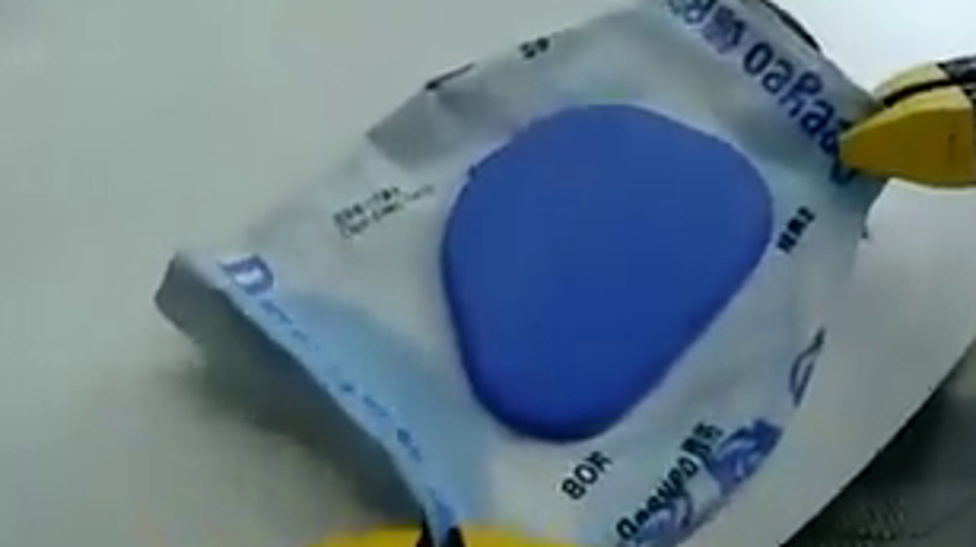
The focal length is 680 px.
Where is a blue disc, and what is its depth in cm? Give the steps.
Location: (602, 236)
Edges: (480, 161), (688, 348)
Size in pixels = sqrt((688 - 480)**2 + (348 - 161)**2) = 280 px
Physical size ~ 7.0 cm
Depth = focal length * physical size / size in pixels = 680 * 7.0 / 280 = 17.0 cm
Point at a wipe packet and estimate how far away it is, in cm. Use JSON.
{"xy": [545, 303], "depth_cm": 15.3}
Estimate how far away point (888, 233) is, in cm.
26.0
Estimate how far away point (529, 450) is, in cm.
14.0
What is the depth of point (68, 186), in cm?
15.2
